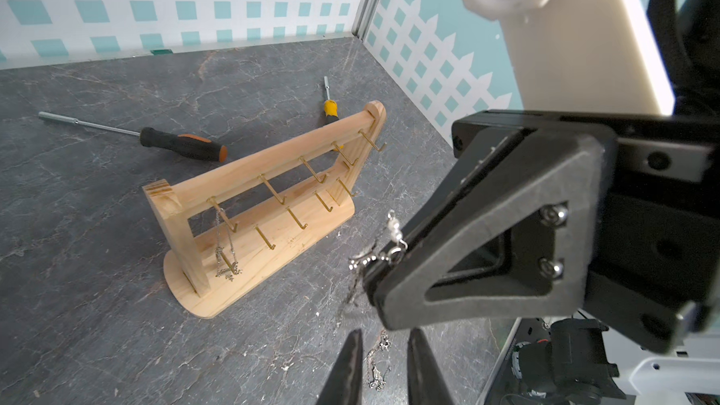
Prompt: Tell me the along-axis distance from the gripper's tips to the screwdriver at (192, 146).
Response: Approx. 28.7 centimetres.

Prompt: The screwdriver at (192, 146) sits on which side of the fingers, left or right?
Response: Pretty sure it's left.

